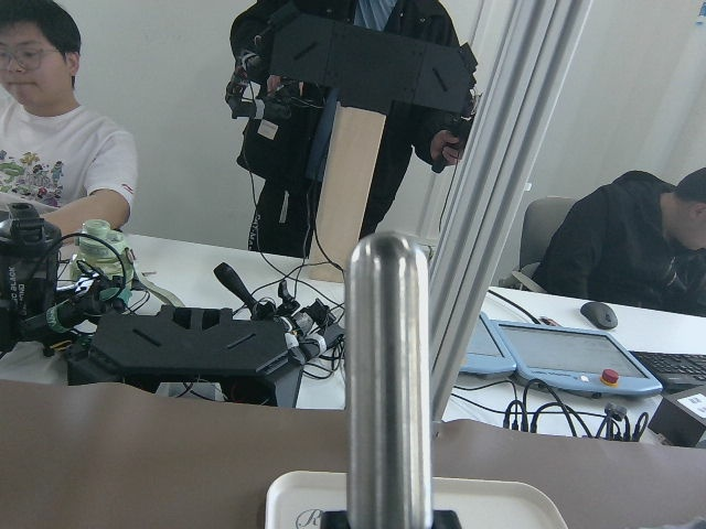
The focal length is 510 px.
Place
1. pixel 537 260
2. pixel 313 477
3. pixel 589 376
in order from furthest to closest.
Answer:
pixel 537 260
pixel 589 376
pixel 313 477

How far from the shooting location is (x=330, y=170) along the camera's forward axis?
109.6cm

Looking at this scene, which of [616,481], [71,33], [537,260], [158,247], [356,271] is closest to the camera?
[356,271]

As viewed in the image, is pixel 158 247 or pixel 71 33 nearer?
pixel 158 247

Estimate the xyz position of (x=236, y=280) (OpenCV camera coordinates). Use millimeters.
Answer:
(-214, 24, 941)

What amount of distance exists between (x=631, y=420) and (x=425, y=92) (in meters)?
0.728

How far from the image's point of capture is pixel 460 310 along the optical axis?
1.803 feet

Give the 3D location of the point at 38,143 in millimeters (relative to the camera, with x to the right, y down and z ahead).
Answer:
(-793, -312, 1286)

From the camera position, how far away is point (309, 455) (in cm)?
55.3

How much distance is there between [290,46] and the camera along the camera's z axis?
3.190 ft

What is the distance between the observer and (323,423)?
1.970 feet

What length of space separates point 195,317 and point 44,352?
9.18 inches

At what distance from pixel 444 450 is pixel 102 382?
0.398 metres

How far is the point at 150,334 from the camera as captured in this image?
663 millimetres

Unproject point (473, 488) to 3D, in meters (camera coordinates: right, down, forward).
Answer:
(0.128, 0.237, 0.548)

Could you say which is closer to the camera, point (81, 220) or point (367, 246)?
point (367, 246)

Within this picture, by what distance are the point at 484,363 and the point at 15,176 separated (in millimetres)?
1195

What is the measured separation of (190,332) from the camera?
0.683 metres

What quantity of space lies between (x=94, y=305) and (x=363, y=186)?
59.4cm

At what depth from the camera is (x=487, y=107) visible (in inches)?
18.44

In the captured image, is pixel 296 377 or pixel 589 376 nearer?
pixel 296 377

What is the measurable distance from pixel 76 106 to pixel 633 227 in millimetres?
1654

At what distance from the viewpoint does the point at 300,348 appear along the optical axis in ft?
2.877
